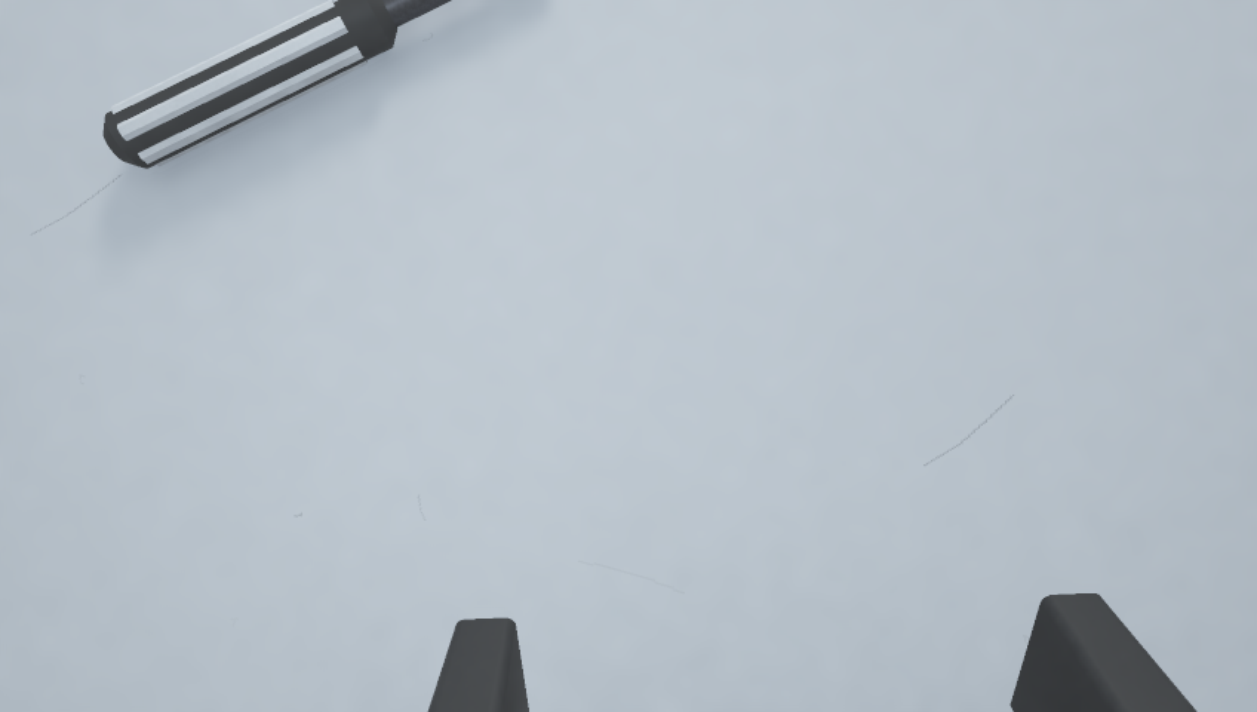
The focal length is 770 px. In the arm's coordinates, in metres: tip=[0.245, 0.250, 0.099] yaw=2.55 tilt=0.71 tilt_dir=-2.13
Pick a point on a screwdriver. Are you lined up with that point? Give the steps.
Screwdriver: pixel (255, 77)
Going straight down, the gripper lands at: (742, 624)
Gap right in the picture ≈ -0.101 m
Gap up in the picture ≈ 0.123 m
Picture right, in the arm's axes = (cos(yaw), sin(yaw)) = (cos(2.55), sin(2.55)) = (-0.830, 0.558)
Picture up, in the arm's axes = (-sin(yaw), cos(yaw)) = (-0.558, -0.830)
Move = gap right × picture right + gap up × picture up = -0.101 × (-0.830, 0.558) + 0.123 × (-0.558, -0.830) = (0.015, -0.158) m
Goal = tip + move = (0.245, 0.250) + (0.015, -0.158) = (0.260, 0.092) m
Distance to move = √(0.015² + (-0.158)²) = 0.159 m
Lined up (within 0.02 m)? 0.159 ≥ 0.02, so no
